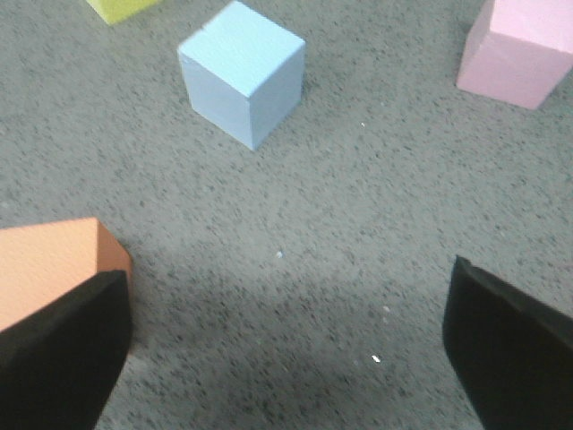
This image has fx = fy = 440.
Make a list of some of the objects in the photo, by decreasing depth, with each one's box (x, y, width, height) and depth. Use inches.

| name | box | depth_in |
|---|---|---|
| pink cube | [457, 0, 116, 109] | 12.1 |
| light blue cube | [178, 1, 127, 149] | 10.8 |
| orange cube | [0, 218, 132, 113] | 8.4 |

